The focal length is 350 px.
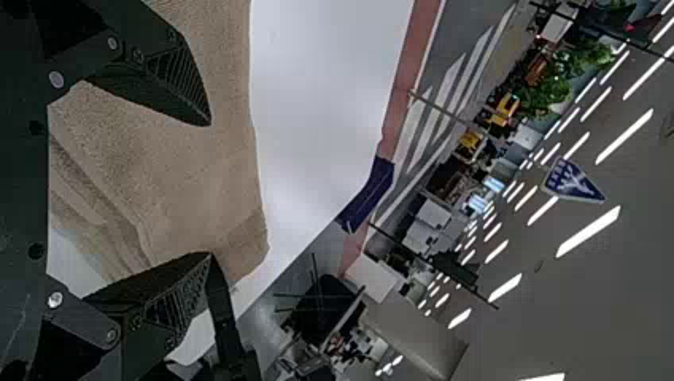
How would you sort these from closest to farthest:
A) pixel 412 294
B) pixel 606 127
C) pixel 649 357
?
pixel 649 357 → pixel 606 127 → pixel 412 294

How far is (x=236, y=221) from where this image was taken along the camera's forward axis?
0.443m

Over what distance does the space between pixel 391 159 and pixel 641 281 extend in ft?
9.217

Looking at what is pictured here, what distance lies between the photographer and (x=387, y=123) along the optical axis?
11.933 feet

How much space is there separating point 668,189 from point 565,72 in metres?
6.260

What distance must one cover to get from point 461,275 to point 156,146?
5.215 metres

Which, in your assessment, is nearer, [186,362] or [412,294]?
[186,362]

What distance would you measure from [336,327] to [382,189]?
194.5cm

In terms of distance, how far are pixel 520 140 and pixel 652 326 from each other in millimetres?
7146

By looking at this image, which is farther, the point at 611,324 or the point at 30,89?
the point at 611,324

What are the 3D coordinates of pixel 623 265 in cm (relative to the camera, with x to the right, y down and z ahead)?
(303.3, 81.6, 360.3)

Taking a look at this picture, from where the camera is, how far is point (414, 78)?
3.385 meters

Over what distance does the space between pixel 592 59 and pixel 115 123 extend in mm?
10920

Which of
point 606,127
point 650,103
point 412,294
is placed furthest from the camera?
point 412,294

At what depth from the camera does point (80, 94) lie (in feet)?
0.721

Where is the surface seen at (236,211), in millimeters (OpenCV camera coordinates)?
(-126, 29, 429)

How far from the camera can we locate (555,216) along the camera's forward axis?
6.041 m

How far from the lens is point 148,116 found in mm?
265

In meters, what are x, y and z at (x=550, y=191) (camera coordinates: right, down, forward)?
(1.795, 0.019, 2.873)

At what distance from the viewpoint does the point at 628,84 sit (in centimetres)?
680.2

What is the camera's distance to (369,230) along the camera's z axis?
5.971m

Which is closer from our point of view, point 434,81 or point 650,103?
point 434,81

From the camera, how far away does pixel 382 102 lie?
2.267ft
